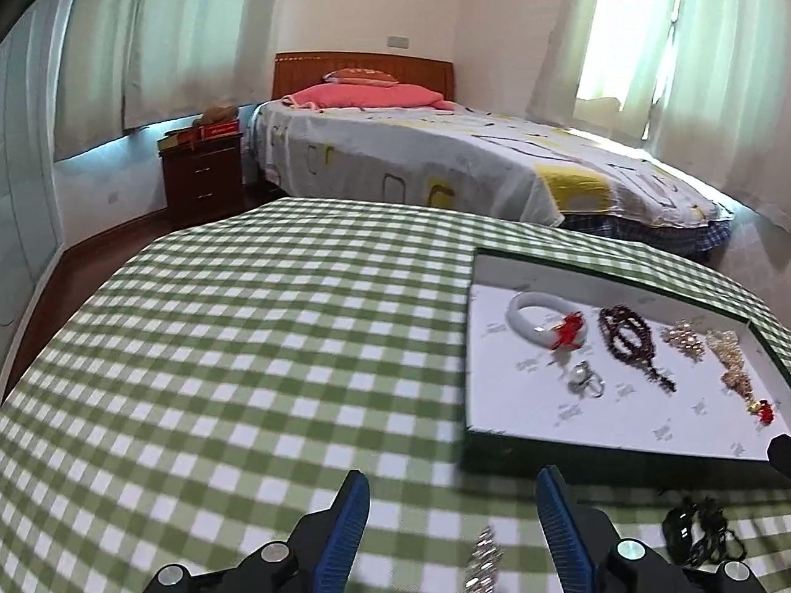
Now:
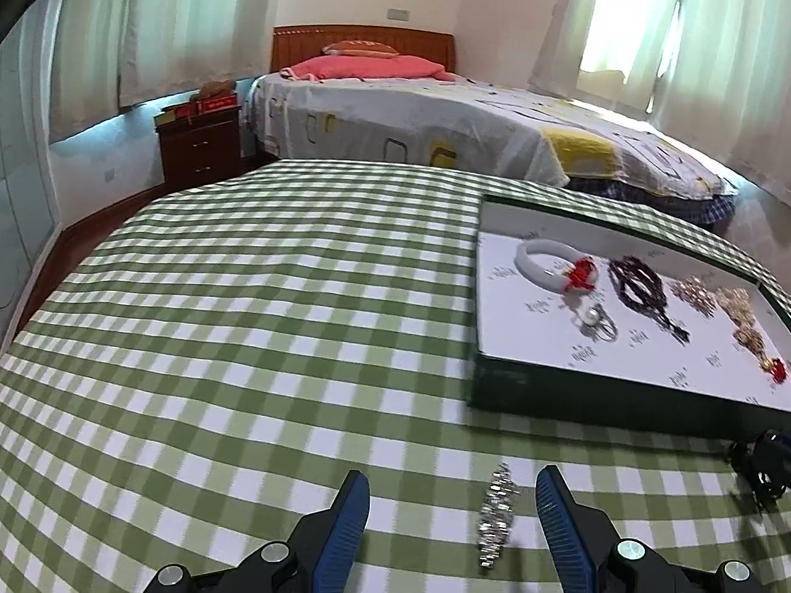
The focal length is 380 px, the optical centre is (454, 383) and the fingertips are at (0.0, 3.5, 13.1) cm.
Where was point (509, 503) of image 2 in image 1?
[494, 561]
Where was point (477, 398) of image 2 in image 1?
[467, 461]
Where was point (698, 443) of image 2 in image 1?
[678, 498]
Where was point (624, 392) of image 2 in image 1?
[606, 456]
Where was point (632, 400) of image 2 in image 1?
[614, 461]
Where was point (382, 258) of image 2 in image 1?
[378, 314]
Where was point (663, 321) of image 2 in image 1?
[651, 371]
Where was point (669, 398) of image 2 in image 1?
[650, 460]
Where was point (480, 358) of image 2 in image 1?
[469, 430]
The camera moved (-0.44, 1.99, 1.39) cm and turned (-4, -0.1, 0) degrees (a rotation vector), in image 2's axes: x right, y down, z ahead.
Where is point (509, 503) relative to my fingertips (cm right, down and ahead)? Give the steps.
Same point in image 1: (494, 561)
Lens distortion: too large to triangulate
Estimated depth ≈ 14.8 cm
Right of the camera ≈ 2.2 cm
Down from the camera ≈ 4.9 cm
From the fingertips = (right, down, depth) - fingertips = (2.2, 4.9, 14.8) - (0.0, 3.5, 13.1) = (2.2, 1.4, 1.7) cm
Between the fingers? maybe
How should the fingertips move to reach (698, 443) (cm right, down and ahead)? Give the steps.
Same point in image 1: (678, 498)
Lens distortion: too large to triangulate
Estimated depth ≈ 18.9 cm
Right of the camera ≈ 14.5 cm
Down from the camera ≈ 3.5 cm
From the fingertips = (right, down, depth) - fingertips = (14.5, 3.5, 18.9) - (0.0, 3.5, 13.1) = (14.5, 0.0, 5.8) cm
Between the fingers? no
